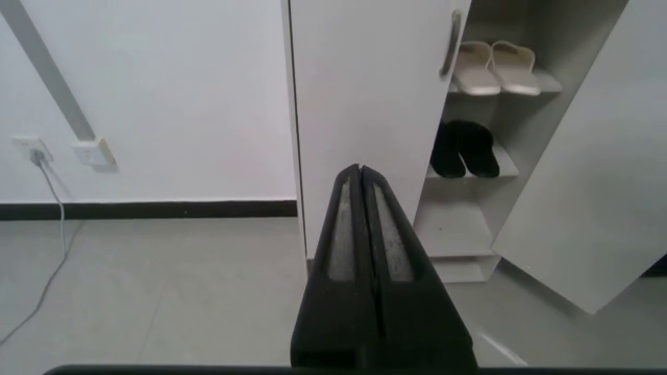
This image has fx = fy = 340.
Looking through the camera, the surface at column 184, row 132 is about 85.2 centimetres away.
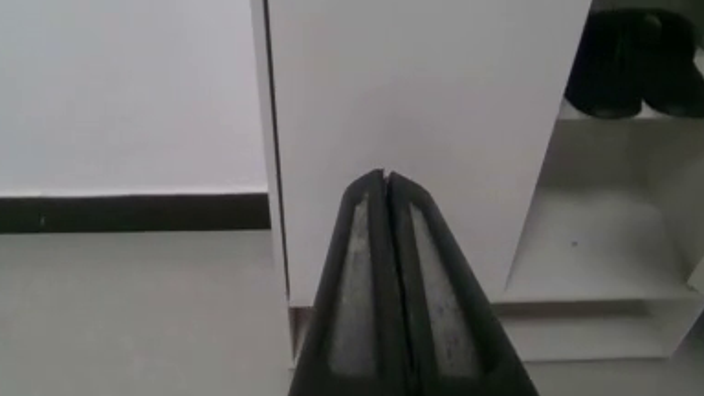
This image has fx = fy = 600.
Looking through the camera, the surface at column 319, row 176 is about 51.4 centimetres away.
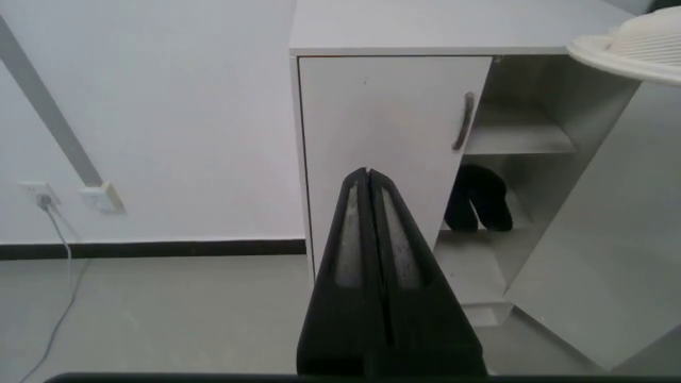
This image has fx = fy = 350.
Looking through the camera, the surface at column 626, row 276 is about 59.4 centimetres away.
